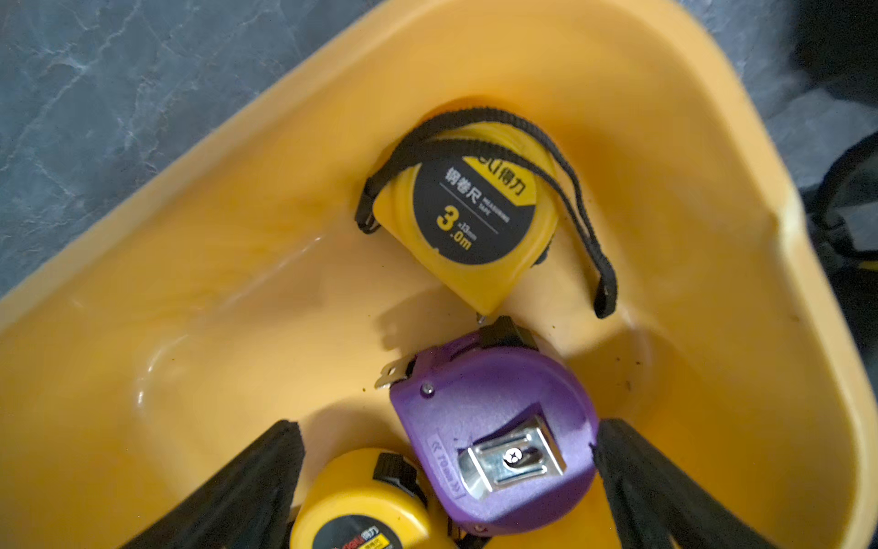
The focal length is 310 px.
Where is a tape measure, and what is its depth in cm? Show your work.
Location: (461, 193)
Edge pixels: (456, 293), (558, 150)
Size in the image = √((558 - 456)² + (293 - 150)²) = 176 px
True size ≈ 5.3 cm
Distance = focal length × true size / size in the image = 310 × 5.3 / 176 = 9.3 cm
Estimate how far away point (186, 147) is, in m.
0.127
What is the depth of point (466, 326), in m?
0.131
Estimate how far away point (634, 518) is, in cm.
7.9
